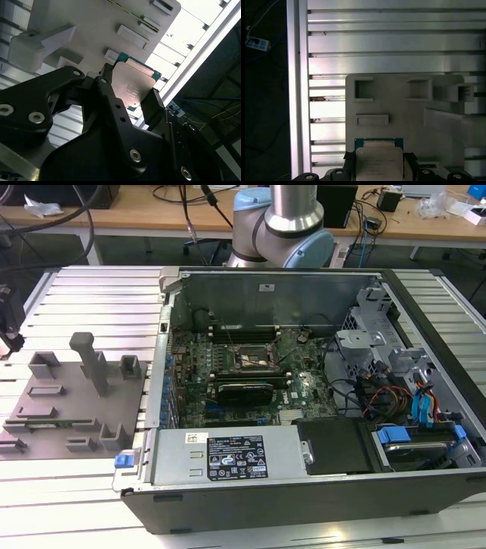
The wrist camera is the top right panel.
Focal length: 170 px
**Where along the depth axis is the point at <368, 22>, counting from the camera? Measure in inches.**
The depth is 12.1 in.

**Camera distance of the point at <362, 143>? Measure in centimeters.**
The depth is 15.2 cm.

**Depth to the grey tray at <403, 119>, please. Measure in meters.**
The grey tray at <403, 119> sits about 0.295 m away.

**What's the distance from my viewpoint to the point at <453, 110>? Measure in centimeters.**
Estimated at 29.8 cm.

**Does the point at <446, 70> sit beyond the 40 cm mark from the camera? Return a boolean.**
False

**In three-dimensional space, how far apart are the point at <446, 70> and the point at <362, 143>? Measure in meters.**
~0.233 m

